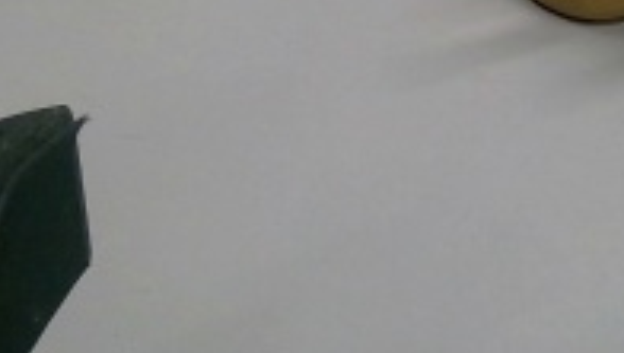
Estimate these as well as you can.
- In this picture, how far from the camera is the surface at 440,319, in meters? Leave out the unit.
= 0.194
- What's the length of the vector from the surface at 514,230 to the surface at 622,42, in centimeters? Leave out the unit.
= 15.0
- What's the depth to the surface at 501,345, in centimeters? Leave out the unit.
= 18.8
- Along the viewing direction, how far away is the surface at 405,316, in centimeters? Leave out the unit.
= 19.5
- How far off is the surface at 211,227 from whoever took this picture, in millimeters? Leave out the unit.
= 220
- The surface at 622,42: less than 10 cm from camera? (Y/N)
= N
